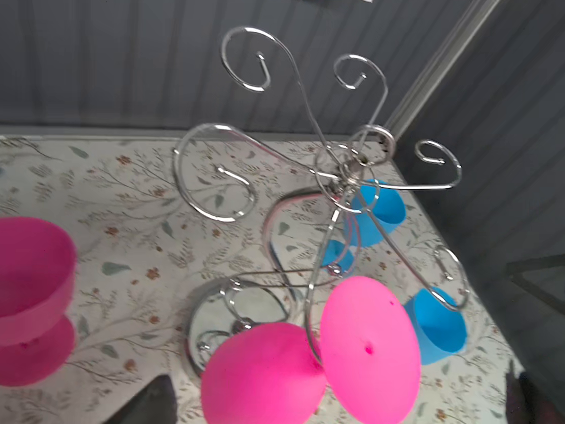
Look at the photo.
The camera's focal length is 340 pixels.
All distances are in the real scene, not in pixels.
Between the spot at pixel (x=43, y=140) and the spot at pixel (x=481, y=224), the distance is 33.1 in.
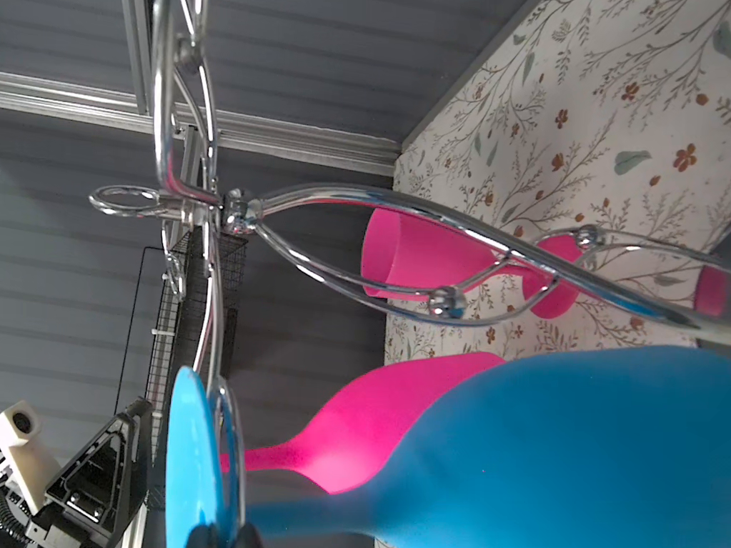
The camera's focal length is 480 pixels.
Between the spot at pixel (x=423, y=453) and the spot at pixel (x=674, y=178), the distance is 13.8 in.
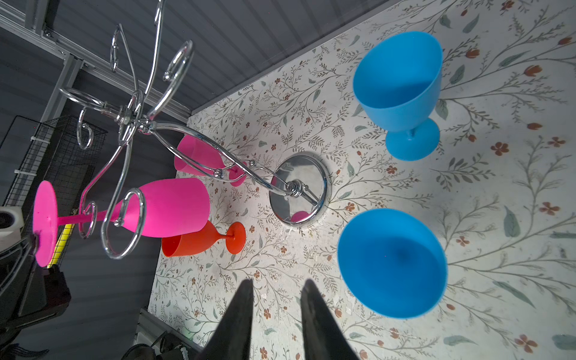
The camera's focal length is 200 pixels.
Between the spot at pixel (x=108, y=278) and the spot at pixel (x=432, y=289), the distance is 34.3 in.
